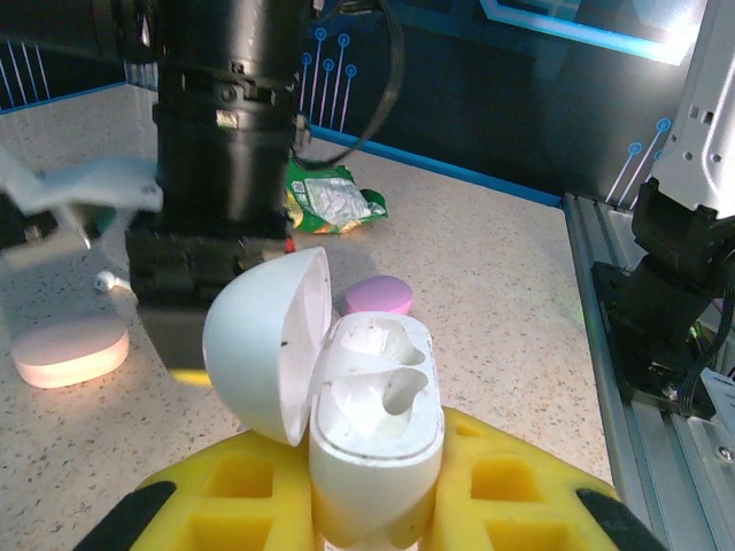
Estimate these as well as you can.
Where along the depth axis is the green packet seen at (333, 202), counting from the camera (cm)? 45.9
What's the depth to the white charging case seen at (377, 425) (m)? 0.063
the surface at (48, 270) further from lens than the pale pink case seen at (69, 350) Yes.
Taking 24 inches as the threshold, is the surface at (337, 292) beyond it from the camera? No.
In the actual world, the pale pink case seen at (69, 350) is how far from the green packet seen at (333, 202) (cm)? 27.3
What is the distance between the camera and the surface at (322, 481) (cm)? 6.2
